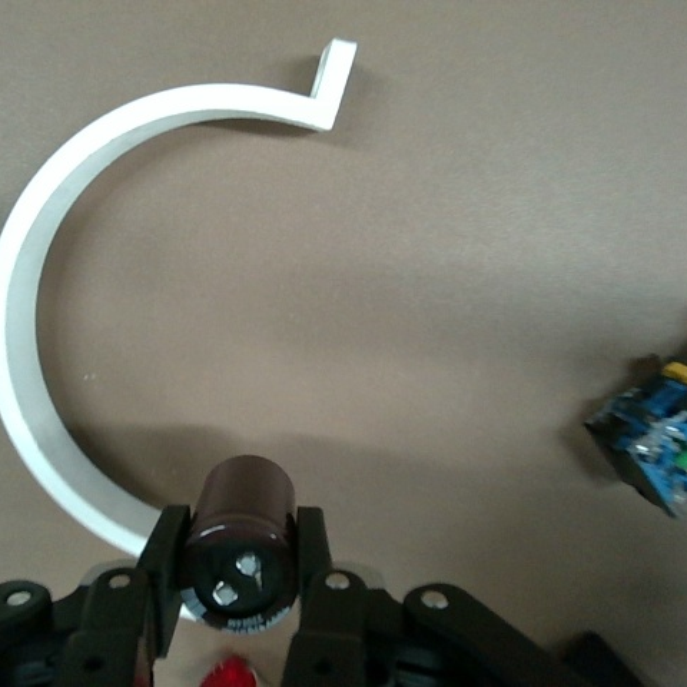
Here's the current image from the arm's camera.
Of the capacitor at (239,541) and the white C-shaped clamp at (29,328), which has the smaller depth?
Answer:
the capacitor
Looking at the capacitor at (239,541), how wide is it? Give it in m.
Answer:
about 0.027 metres
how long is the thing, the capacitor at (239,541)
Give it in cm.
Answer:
about 4.7 centimetres
